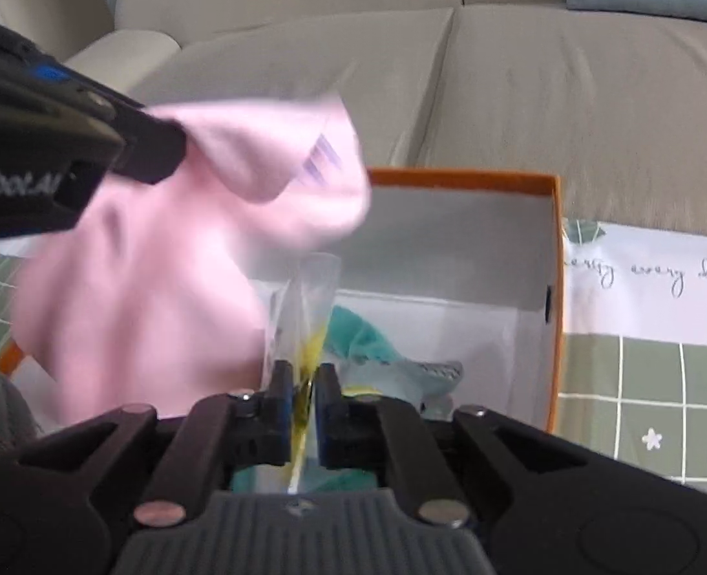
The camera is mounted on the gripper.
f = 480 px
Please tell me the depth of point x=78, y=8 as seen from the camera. 84 in or so.
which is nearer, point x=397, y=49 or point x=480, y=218 Point x=480, y=218 is closest.
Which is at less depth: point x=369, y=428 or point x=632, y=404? That's point x=369, y=428.
